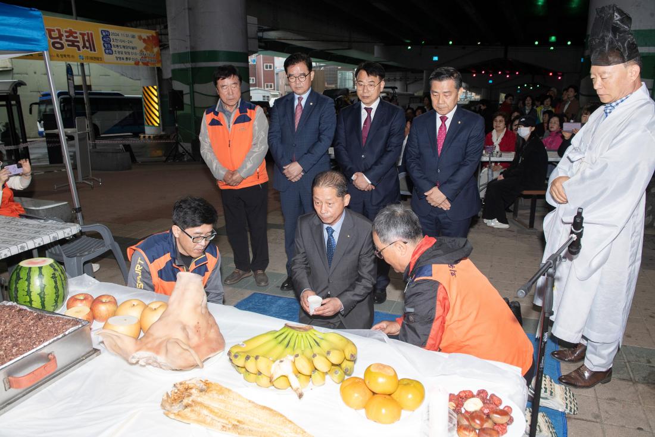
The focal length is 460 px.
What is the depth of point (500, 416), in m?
1.403
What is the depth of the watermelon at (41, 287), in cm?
224.0
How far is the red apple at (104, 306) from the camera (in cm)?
211.9
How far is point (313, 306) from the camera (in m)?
2.113
